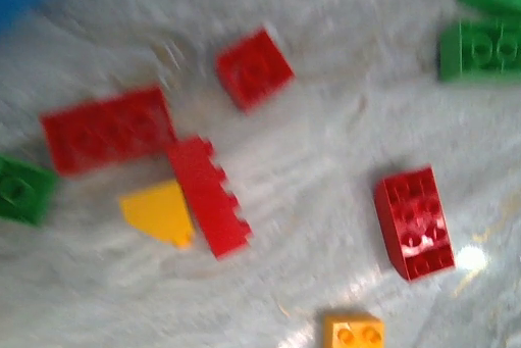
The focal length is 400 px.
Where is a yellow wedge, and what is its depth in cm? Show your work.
Position in the image: (158, 210)
Opposite edges: (147, 188), (166, 242)
Size in the image = sqrt((166 - 147)^2 + (242 - 188)^2) = 57 px
Physical size: about 2.9 cm
Depth = focal length * physical size / size in the image = 400 * 2.9 / 57 = 20.4 cm
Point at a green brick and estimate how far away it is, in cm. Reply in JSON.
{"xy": [12, 185], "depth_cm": 20.5}
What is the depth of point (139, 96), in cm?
20.8
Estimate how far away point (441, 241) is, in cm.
23.8
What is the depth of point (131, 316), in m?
0.237
